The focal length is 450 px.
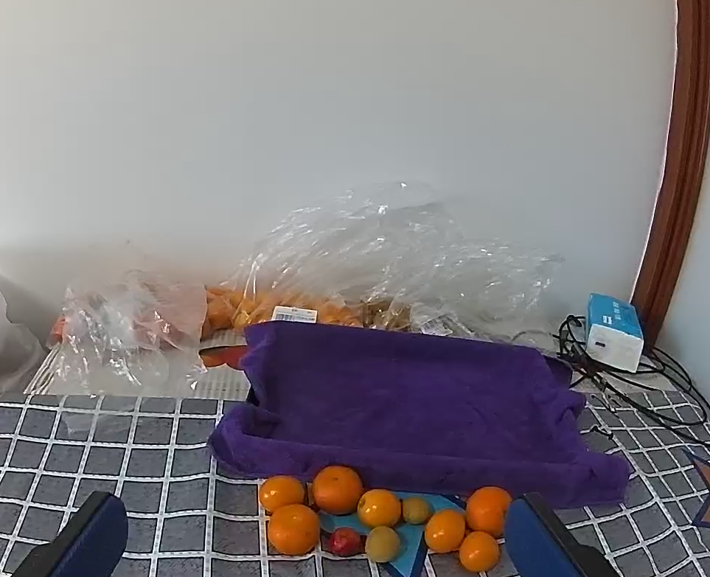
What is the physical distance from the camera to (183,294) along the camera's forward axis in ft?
1.74

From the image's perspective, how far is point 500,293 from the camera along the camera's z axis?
619 millimetres

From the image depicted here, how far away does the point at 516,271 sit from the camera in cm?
57.6

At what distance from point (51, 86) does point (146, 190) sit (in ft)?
0.73

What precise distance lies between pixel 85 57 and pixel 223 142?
24.1 centimetres

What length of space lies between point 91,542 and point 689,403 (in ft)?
2.35

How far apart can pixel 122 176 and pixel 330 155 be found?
28.5 cm

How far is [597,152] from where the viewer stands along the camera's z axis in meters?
0.63

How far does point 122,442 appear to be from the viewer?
36.4 centimetres

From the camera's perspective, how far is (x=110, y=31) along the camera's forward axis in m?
0.47

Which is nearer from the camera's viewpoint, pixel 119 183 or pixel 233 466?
pixel 233 466

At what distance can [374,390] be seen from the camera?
0.48 metres

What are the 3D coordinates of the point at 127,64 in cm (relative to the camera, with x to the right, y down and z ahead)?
(-28.8, -31.3, 50.0)

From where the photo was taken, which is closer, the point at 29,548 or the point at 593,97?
the point at 29,548

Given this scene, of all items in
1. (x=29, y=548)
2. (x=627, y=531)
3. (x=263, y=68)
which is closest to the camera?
(x=29, y=548)

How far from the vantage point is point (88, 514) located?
7.6 cm

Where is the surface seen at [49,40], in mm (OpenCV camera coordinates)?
(-403, -371, 458)

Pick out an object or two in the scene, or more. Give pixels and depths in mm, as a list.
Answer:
- purple towel (413, 408): 455 mm
- blue-and-white tissue pack (613, 330): 572 mm
